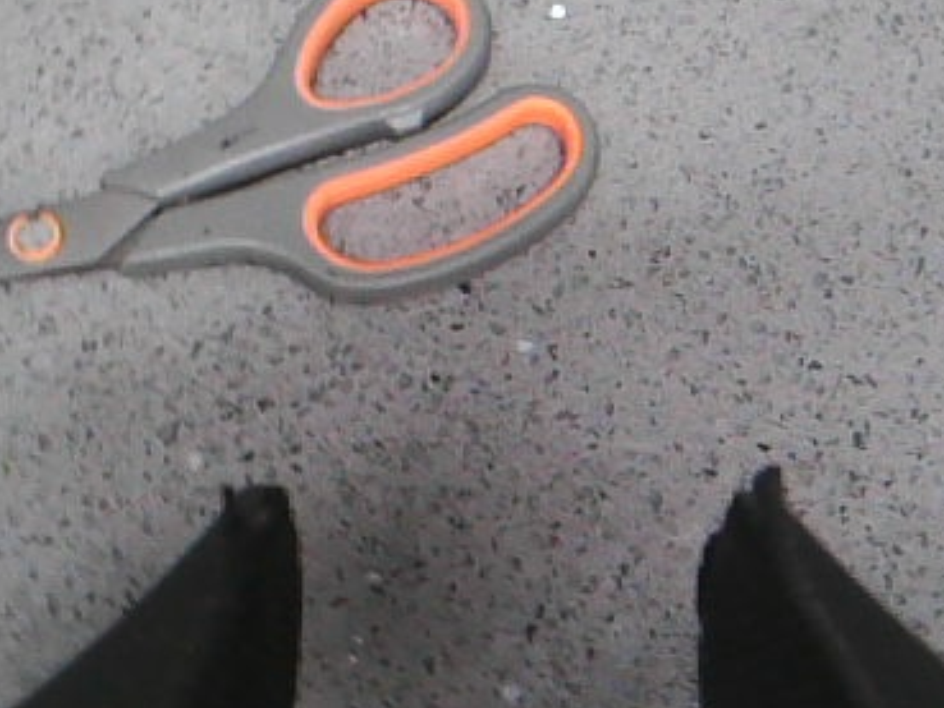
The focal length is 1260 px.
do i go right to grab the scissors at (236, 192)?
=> No.
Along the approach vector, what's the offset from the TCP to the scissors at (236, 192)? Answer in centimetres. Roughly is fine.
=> 16 centimetres.
